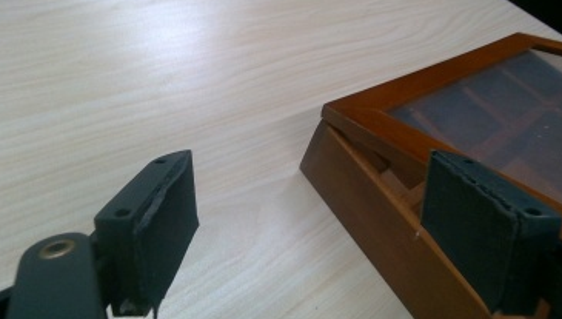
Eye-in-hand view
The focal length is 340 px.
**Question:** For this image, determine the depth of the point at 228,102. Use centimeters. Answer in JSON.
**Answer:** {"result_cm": 26.3}

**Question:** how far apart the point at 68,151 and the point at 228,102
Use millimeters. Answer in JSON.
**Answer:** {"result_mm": 115}

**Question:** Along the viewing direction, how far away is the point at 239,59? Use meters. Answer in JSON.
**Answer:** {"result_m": 0.297}

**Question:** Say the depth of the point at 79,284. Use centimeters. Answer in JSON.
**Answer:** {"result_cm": 5.4}

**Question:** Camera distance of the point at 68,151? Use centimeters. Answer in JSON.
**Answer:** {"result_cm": 20.8}

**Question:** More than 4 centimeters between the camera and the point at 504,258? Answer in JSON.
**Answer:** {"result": true}

